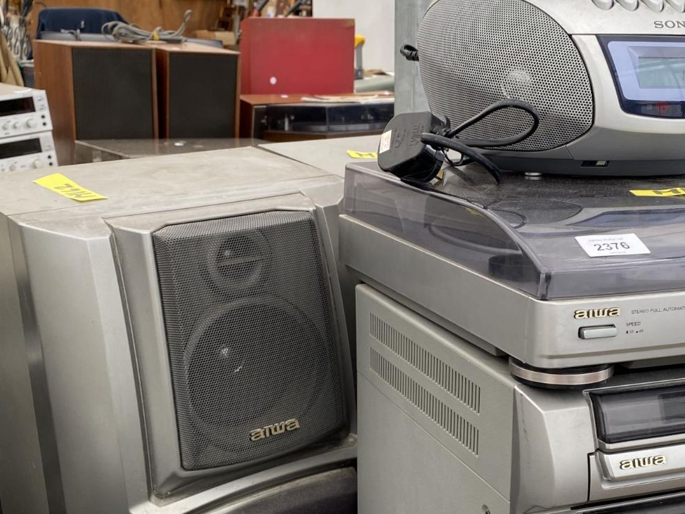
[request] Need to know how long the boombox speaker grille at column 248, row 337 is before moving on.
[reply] around 8.6 inches
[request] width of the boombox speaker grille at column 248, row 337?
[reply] around 5.9 inches
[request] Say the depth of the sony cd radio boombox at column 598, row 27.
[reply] around 41.5 inches
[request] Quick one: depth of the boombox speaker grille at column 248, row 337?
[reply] around 46.6 inches
